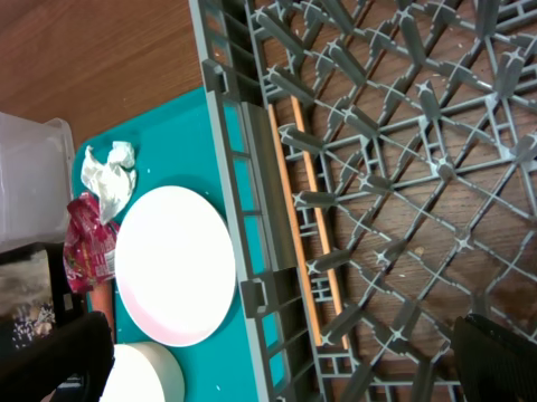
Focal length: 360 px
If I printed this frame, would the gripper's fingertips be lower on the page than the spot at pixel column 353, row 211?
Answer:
Yes.
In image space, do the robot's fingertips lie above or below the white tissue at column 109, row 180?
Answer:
The robot's fingertips appear below the white tissue at column 109, row 180 in the picture.
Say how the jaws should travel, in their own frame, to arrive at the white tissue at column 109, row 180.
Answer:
Measured from the fingertips in the gripper frame, the white tissue at column 109, row 180 lies 22.5 centimeters to the left, 9.8 centimeters down and 35.7 centimeters forward.
